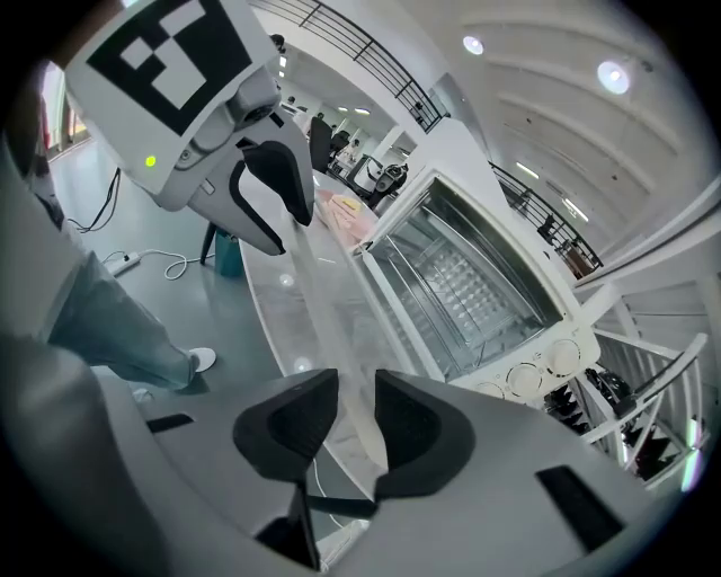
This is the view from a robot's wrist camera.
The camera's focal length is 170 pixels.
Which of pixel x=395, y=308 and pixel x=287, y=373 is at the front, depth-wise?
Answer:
pixel x=287, y=373
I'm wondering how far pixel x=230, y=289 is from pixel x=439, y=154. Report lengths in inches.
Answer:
191.2
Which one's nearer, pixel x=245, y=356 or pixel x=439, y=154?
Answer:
pixel x=245, y=356
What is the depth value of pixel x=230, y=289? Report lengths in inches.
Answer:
34.7
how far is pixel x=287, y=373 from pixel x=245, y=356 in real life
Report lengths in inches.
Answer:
31.7
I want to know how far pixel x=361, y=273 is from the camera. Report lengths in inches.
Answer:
14.3
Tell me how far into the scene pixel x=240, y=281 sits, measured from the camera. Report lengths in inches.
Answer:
37.4
